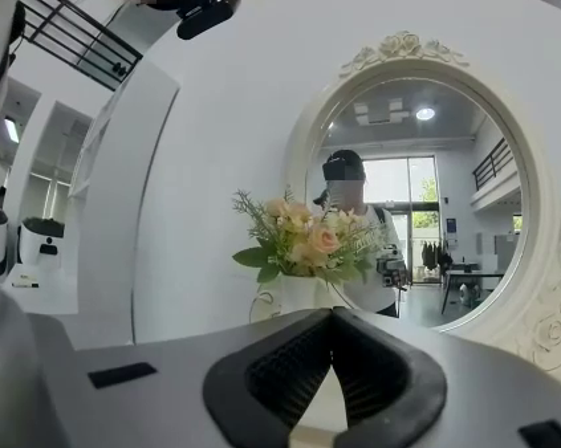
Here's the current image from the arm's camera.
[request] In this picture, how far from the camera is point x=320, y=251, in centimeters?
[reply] Looks like 24.1 centimeters.
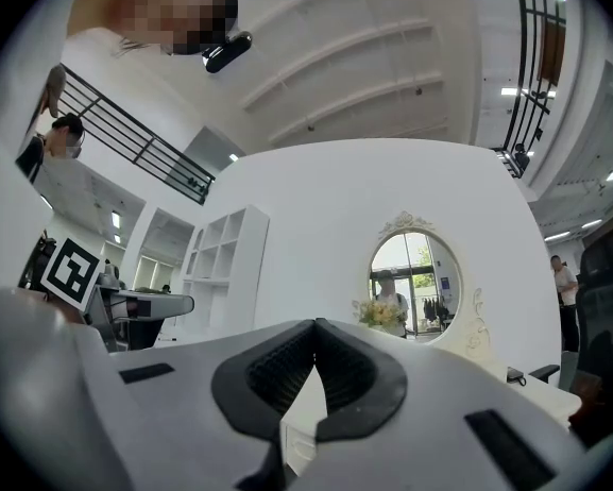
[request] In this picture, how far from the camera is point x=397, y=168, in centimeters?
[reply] Looks like 95.5 centimeters.
